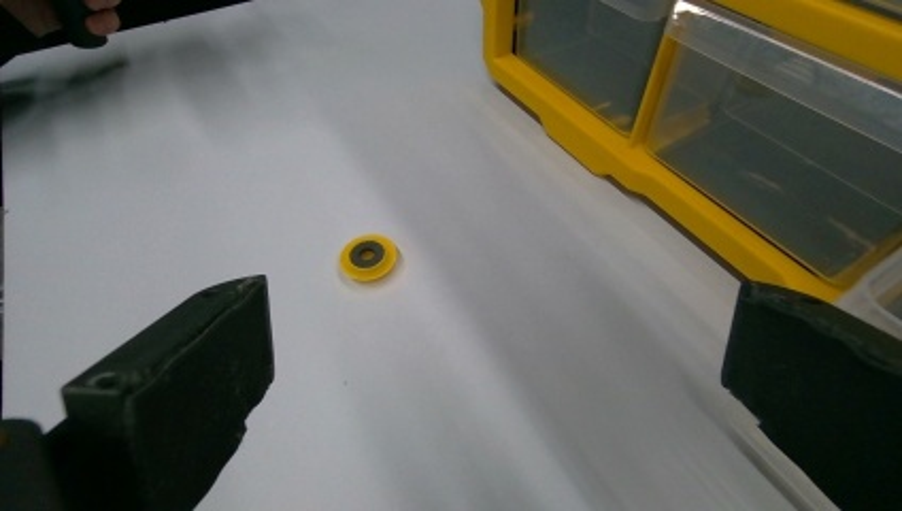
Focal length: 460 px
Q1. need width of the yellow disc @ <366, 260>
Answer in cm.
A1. 2.9 centimeters

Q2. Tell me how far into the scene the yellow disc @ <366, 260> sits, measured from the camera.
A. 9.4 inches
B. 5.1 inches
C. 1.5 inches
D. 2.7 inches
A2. A

